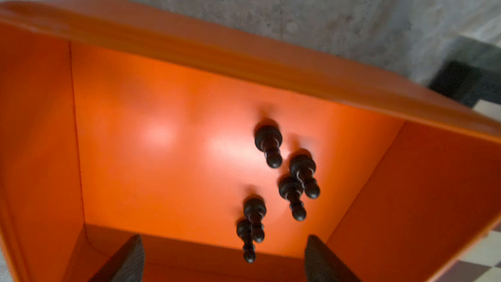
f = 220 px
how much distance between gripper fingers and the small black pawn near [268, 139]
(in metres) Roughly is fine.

0.05 metres

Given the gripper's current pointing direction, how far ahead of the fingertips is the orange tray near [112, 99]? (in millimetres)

52 millimetres

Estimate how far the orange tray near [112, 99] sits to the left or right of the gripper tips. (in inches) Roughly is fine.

Left by 2 inches

